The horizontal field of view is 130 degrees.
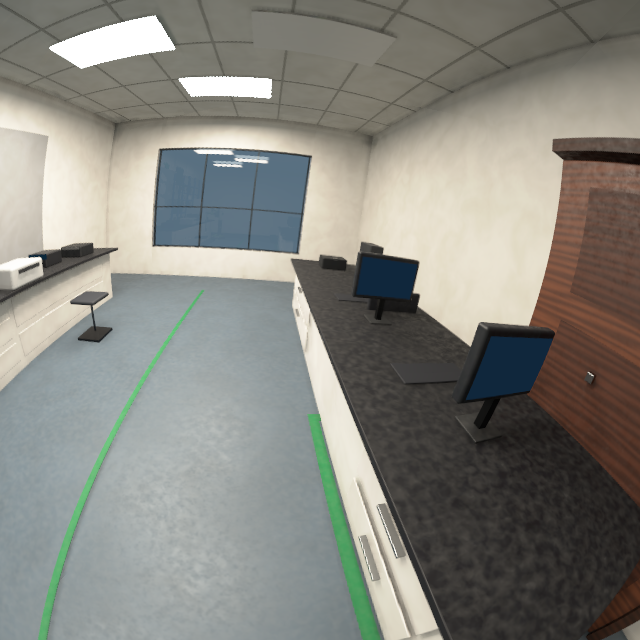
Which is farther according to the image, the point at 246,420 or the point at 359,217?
the point at 359,217

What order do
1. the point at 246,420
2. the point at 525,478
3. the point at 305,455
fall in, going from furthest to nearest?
the point at 246,420, the point at 305,455, the point at 525,478

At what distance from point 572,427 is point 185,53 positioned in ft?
15.547

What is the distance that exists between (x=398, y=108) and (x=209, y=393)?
449.7 cm

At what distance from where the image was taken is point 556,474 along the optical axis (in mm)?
757

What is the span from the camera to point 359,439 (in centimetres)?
130.1

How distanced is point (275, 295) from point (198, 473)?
3.745 m

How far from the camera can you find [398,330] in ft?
6.738

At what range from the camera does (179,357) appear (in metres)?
2.623

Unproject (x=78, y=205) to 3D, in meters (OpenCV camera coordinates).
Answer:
(-4.411, -2.091, 3.491)

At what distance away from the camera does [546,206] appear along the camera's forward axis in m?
1.487

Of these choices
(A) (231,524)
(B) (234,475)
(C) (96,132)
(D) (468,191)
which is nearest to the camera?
(A) (231,524)

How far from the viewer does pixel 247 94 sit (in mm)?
3246

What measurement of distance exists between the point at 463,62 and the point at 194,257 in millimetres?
5592

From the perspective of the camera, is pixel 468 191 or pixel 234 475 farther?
pixel 468 191

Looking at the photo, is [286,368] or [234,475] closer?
[234,475]

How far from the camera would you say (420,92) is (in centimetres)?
260.2

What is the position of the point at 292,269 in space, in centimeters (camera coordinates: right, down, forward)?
(-57.9, -106.4, 584.3)

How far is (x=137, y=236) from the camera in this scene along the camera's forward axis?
4.924m

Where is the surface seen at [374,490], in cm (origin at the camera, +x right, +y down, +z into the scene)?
(22.6, 70.8, 100.6)

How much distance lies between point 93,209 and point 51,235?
1.406m

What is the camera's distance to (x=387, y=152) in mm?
4309

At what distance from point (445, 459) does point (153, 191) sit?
625.4 centimetres
